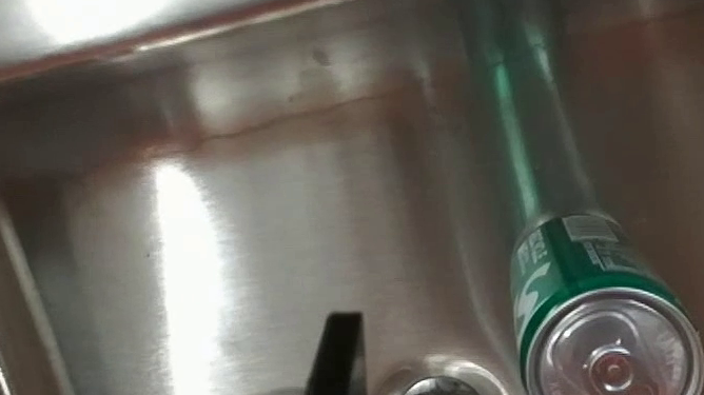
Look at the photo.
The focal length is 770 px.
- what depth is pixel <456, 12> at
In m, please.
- Approximately 0.301 meters.
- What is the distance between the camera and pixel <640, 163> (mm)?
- It's about 306 millimeters away.
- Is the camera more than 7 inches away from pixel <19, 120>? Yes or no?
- yes
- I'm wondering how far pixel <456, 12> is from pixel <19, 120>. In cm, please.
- About 18.2 centimeters apart.
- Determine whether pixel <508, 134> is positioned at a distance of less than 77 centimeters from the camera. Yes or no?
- yes
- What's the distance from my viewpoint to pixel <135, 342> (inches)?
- Pixel <135, 342> sits about 13.9 inches away.
